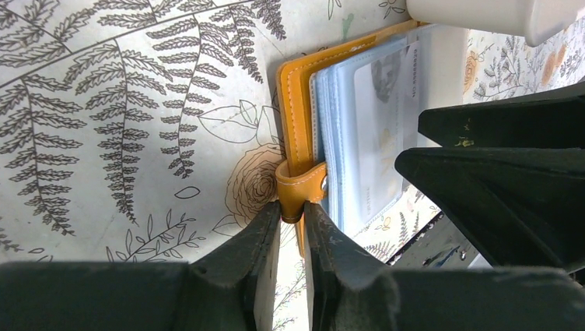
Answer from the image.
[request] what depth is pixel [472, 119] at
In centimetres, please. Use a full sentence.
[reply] Along the camera's viewing axis, pixel [472, 119] is 17.7 centimetres out.
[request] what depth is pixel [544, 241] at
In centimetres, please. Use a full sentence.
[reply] Along the camera's viewing axis, pixel [544, 241] is 13.4 centimetres out.
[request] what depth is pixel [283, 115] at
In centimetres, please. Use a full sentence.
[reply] Along the camera's viewing axis, pixel [283, 115] is 13.5 centimetres out.
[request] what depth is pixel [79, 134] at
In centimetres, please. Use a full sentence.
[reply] Along the camera's viewing axis, pixel [79, 134] is 9.4 centimetres out.
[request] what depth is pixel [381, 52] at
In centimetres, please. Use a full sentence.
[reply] Along the camera's viewing axis, pixel [381, 52] is 15.0 centimetres out.
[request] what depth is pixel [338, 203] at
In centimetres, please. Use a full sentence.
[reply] Along the camera's viewing axis, pixel [338, 203] is 15.8 centimetres out.
